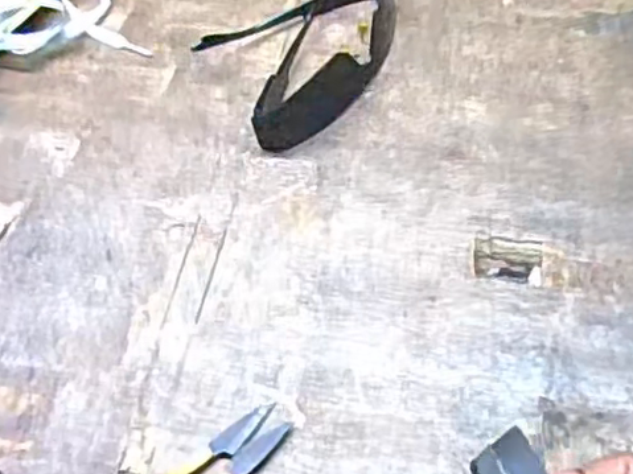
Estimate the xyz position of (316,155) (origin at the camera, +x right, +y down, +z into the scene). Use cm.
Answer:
(0.0, -4.5, 44.0)

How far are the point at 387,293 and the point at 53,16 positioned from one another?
286 millimetres

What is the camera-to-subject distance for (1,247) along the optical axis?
1.414ft

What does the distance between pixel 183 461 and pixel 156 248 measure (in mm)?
117

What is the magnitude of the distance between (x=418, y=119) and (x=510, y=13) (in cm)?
10.4

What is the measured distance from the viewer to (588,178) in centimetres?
41.3

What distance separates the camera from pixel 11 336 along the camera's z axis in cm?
40.1

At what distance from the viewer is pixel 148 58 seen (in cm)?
49.6

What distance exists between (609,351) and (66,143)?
316 mm

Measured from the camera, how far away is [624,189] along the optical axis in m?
0.407

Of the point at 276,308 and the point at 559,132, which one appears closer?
the point at 276,308

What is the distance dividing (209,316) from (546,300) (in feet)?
0.533

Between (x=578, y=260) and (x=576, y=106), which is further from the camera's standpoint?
(x=576, y=106)

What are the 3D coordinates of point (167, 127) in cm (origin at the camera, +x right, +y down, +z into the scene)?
(-8.7, -6.4, 46.5)

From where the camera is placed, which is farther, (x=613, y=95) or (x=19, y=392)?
(x=613, y=95)

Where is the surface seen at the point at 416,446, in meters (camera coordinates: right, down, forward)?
(0.044, 0.091, 0.347)

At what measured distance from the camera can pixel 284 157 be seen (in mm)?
442

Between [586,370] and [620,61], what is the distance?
0.194m

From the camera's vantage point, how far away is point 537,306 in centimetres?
37.5

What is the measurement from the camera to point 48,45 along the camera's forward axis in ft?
1.634

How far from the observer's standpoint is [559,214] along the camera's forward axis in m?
0.403
